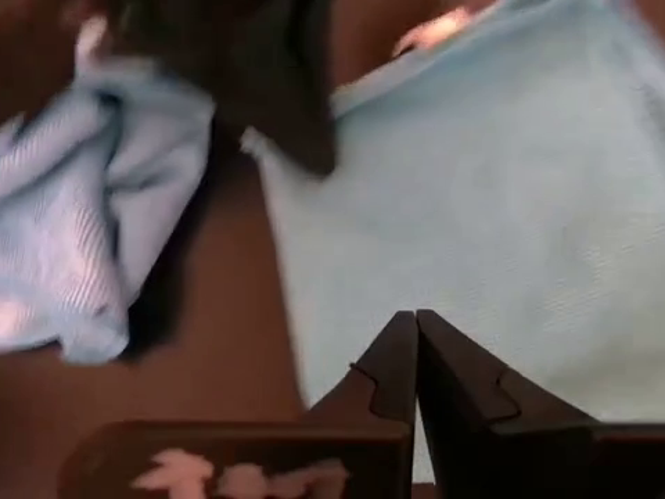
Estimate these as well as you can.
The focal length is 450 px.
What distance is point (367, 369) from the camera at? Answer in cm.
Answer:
7.2 cm.
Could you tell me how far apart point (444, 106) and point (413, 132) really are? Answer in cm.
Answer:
1.6 cm.
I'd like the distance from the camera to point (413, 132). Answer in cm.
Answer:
18.2 cm.
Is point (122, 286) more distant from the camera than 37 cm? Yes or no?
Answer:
No.
